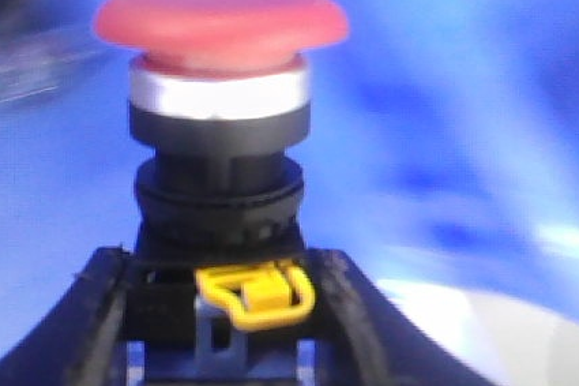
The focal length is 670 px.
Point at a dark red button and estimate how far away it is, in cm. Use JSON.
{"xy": [220, 33], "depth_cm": 9.5}
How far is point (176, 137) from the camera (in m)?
0.101
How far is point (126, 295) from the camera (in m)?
0.104
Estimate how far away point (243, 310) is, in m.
0.100
